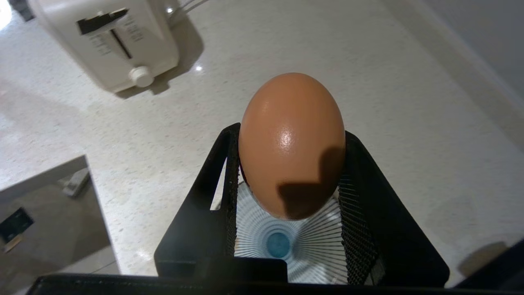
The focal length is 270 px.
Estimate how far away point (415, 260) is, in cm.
6.3
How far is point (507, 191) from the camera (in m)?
0.38
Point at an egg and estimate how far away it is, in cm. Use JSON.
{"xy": [292, 136], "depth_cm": 8.7}
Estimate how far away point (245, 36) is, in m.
0.48
